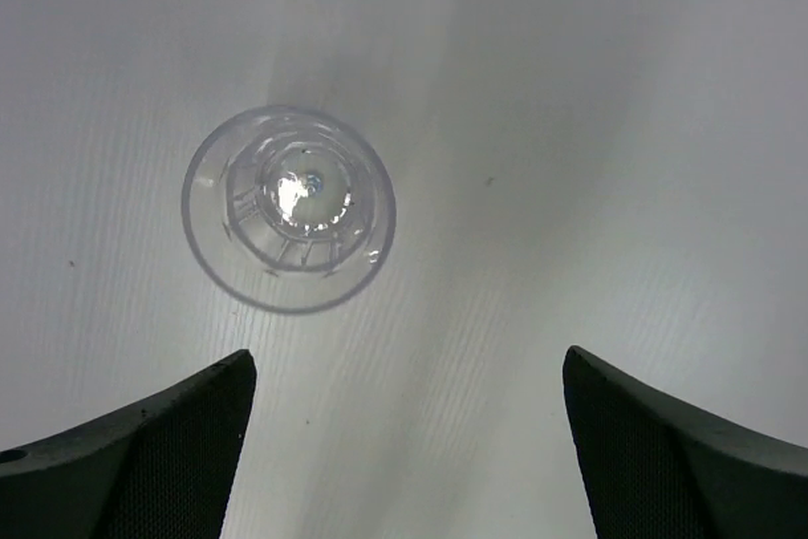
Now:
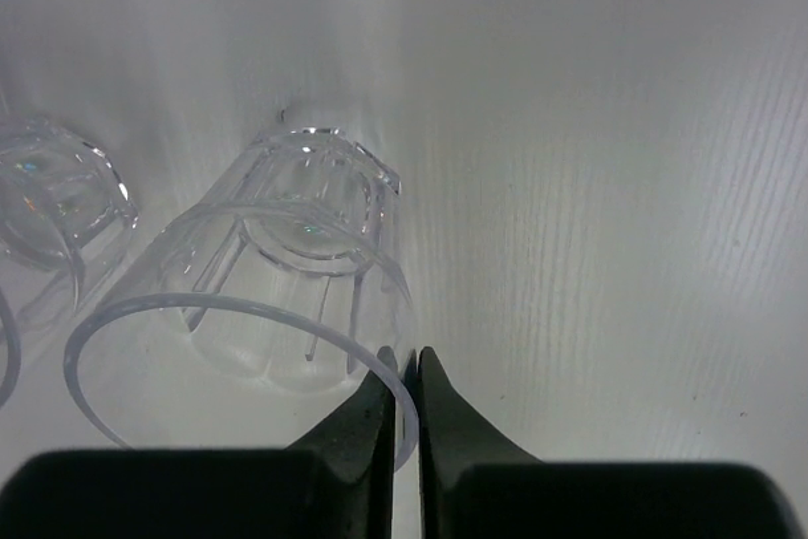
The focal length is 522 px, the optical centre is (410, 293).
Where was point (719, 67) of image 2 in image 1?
[731, 228]
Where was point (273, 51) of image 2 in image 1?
[501, 141]
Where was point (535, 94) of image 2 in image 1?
[634, 213]
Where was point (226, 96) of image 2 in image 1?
[461, 156]
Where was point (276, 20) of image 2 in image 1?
[510, 125]
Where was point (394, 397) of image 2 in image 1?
on the gripper
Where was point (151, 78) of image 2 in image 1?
[421, 132]
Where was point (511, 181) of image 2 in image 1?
[605, 259]
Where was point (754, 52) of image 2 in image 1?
[749, 226]
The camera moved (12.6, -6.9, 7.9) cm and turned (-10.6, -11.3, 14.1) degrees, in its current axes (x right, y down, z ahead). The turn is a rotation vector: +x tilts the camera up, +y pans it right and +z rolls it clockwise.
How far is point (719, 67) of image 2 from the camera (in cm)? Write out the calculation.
In image 1: (731, 228)
Lens distortion: small
Without the rotation = (731, 228) rotated by (10.6, 11.3, -14.1) degrees = (875, -3)
Parallax in x = 875 − 719 = 156 px
Pixels from centre = 875 − 410 = 465 px
Depth = (focal length × move right − pixels from centre × move ahead) ÷ parallax = (522 × 12.6 − 465 × 7.9) ÷ 156 = (6577.2 − 3673.5) ÷ 156 = 2903.7 ÷ 156 = 18.6 cm
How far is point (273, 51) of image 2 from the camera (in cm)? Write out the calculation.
In image 1: (501, 141)
Lens distortion: small
Without the rotation = (501, 141) rotated by (10.6, 11.3, -14.1) degrees = (565, -16)
Parallax in x = 565 − 273 = 292 px
Pixels from centre = 565 − 410 = 155 px
Depth = (focal length × move right − pixels from centre × move ahead) ÷ parallax = (522 × 12.6 − 155 × 7.9) ÷ 292 = (6577.2 − 1224.5) ÷ 292 = 5352.7 ÷ 292 = 18.3 cm
